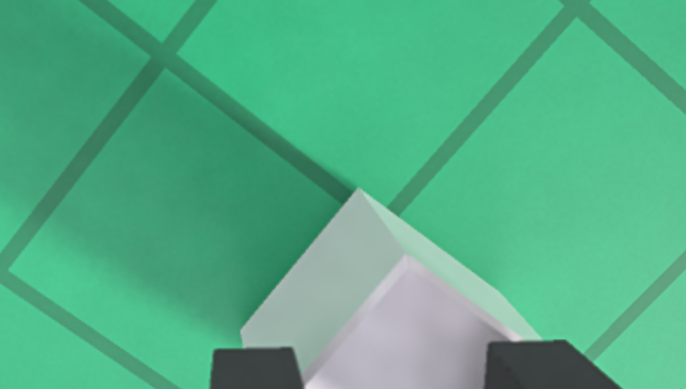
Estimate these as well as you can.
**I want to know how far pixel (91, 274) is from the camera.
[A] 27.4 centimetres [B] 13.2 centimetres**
B

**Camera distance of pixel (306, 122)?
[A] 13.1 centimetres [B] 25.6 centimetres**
A

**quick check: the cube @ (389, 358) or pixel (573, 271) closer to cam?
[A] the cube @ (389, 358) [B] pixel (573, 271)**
A

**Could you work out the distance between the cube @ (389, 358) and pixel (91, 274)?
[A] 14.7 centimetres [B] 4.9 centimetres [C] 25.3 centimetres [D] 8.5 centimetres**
B

